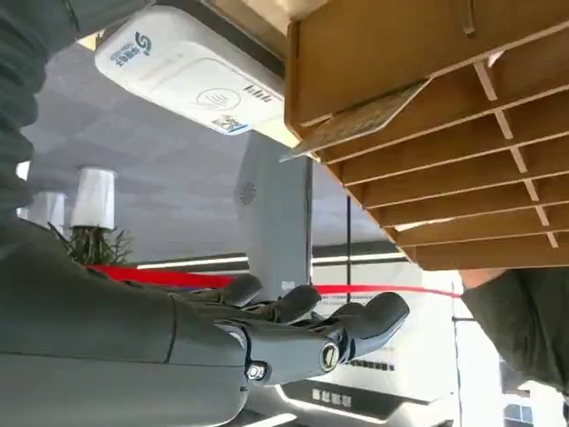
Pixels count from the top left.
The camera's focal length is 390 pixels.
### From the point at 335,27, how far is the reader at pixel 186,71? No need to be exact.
The straight-line distance between the point at 335,27 and the reader at pixel 186,71 is 9cm.

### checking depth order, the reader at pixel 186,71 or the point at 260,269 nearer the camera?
Looking at the reader at pixel 186,71 and the point at 260,269, what sits nearer the lens is the reader at pixel 186,71.

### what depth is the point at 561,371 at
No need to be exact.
The range from the camera to the point at 561,371 is 68cm.

